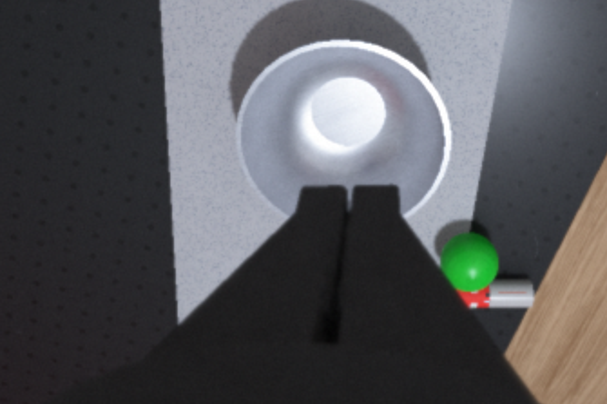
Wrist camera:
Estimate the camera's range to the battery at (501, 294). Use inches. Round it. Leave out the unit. 19
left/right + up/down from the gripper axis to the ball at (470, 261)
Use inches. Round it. right by 2, down by 9
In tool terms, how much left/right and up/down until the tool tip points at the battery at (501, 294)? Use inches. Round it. right by 3, down by 11
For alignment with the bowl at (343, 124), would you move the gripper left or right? left
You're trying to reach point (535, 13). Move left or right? right
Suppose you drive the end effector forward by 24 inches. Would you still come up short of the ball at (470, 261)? No
